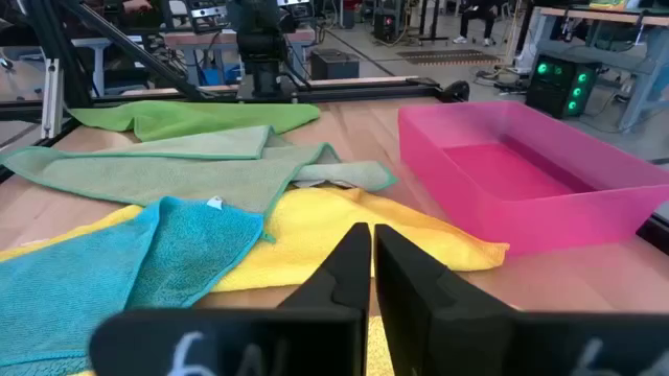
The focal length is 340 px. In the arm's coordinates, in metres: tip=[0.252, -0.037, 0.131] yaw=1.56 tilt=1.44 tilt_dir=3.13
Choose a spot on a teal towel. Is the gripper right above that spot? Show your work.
Teal towel: pixel (152, 261)
Where the gripper would land: below the image
Gap right in the image ≈ -0.164 m
Gap up in the image ≈ 0.135 m
Image right, in the arm's axes = (cos(yaw), sin(yaw)) = (cos(1.56), sin(1.56)) = (0.011, 1.000)
Image up, in the arm's axes = (-sin(yaw), cos(yaw)) = (-1.000, 0.011)
Move = gap right * image right + gap up * image up = -0.164 * (0.011, 1.000) + 0.135 * (-1.000, 0.011) = (-0.137, -0.163) m
Target = tip + move = (0.252, -0.037) + (-0.137, -0.163) = (0.115, -0.200) m
Distance to move = sqrt((-0.137)^2 + (-0.163)^2) = 0.213 m
Lined up (within 0.02 m)? 0.213 >= 0.02, so no
